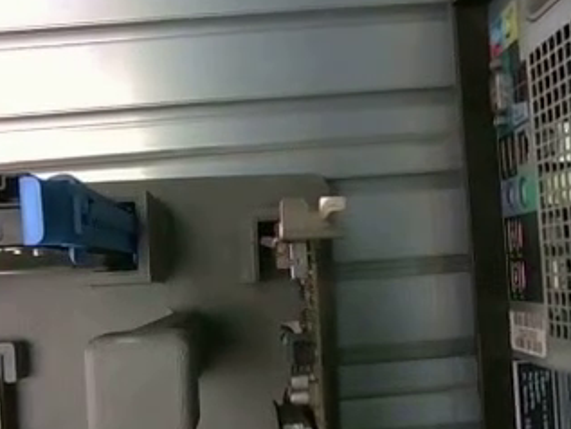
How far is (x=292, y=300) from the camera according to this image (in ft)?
1.072

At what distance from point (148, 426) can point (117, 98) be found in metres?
0.193

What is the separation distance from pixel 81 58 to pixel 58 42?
1.3 cm

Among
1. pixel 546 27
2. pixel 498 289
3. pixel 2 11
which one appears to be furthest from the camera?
pixel 2 11

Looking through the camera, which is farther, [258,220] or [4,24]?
[4,24]

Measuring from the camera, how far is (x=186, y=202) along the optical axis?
32.9 cm

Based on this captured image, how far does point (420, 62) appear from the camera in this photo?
1.119 ft

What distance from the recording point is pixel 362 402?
32.9cm

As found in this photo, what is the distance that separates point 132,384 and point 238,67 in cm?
19.3

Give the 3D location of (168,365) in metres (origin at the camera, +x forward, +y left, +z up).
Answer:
(0.184, 0.031, -0.040)

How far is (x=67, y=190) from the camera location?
0.180 metres

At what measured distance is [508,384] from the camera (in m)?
0.315

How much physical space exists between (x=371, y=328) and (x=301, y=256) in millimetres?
99

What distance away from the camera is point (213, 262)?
0.327 metres

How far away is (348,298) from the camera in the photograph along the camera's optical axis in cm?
33.2

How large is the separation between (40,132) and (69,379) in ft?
0.380

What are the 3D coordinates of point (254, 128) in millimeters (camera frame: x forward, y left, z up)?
(337, 14, 39)

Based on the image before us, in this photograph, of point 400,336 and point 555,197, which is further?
point 400,336

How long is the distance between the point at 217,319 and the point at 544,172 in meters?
0.154

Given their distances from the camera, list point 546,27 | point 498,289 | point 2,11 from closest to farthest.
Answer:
1. point 546,27
2. point 498,289
3. point 2,11

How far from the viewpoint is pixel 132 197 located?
289 mm

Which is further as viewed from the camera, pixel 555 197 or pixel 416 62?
pixel 416 62

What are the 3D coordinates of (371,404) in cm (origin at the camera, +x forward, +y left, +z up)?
(32.9, -4.1, -9.0)
